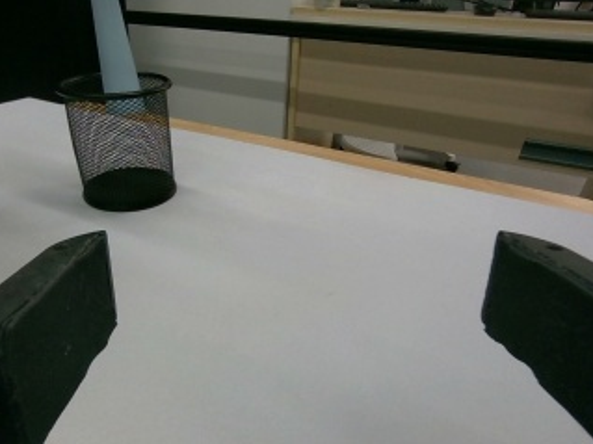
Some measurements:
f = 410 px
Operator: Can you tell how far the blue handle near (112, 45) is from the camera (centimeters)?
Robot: 31.4 cm
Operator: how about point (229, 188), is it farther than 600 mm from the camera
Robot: No
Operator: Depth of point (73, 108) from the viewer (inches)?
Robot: 11.4 in
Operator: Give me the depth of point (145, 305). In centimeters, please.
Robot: 23.3 cm
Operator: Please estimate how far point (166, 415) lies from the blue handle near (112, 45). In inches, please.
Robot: 11.2 in
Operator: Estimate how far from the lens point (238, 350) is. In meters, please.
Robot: 0.212 m
